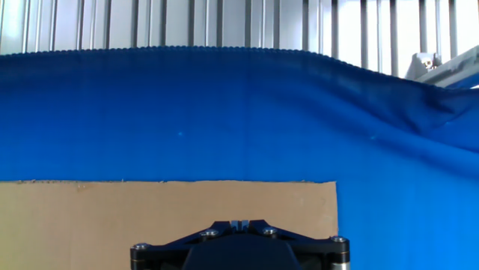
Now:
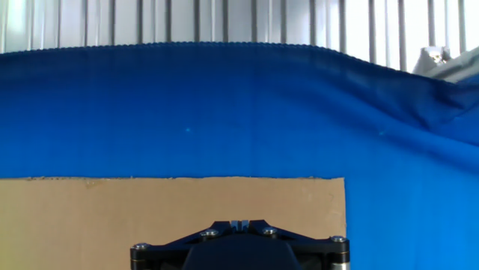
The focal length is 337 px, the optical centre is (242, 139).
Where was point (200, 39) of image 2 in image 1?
[194, 43]
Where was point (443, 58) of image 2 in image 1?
[434, 65]
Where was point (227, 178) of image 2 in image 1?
[220, 181]
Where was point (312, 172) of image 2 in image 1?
[304, 177]
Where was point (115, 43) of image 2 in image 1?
[109, 46]
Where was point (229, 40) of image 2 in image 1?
[223, 44]
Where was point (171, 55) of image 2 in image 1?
[165, 59]
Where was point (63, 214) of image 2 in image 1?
[53, 218]
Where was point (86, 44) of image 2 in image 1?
[80, 48]
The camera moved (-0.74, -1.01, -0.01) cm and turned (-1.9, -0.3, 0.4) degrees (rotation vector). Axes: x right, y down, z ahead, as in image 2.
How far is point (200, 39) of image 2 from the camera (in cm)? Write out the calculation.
In image 1: (194, 43)
Lens distortion: small
Without the rotation = (194, 43) rotated by (1.9, 0.3, -0.4) degrees = (195, 31)
Parallax in y = 31 − 39 = -8 px, too small to triangulate
Depth by eye ≈ 47.1 cm
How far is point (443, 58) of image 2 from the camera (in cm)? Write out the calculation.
In image 1: (434, 65)
Lens distortion: small
Without the rotation = (434, 65) rotated by (1.9, 0.3, -0.4) degrees = (437, 52)
Parallax in x = 437 − 443 = -6 px, too small to triangulate
Depth by eye ≈ 45.5 cm
